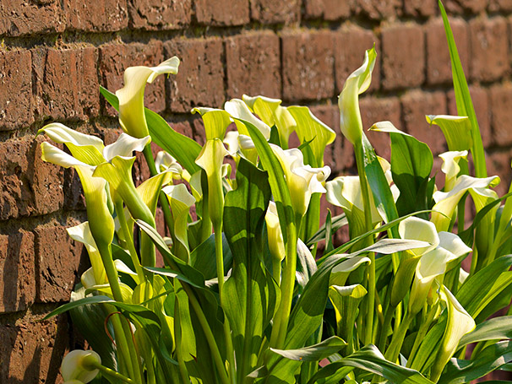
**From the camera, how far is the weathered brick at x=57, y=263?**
Its depth is about 186 centimeters.

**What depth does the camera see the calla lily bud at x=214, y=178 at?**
169 centimeters, roughly.

